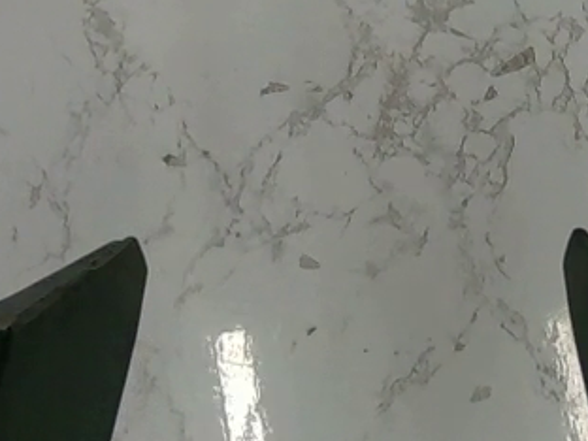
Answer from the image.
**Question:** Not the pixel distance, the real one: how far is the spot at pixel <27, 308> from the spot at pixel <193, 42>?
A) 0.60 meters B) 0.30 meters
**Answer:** B

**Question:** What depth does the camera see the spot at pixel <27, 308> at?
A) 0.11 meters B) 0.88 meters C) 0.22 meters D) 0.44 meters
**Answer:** A

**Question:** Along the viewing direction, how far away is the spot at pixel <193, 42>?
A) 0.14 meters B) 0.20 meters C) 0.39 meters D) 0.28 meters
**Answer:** C

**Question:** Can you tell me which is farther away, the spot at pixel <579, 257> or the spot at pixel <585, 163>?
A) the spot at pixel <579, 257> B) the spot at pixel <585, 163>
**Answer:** B

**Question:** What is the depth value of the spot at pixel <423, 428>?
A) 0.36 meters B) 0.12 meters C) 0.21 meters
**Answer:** A

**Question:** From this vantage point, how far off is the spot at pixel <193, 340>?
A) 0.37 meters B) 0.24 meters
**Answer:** A

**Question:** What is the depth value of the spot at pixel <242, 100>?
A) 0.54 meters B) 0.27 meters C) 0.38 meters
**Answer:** C

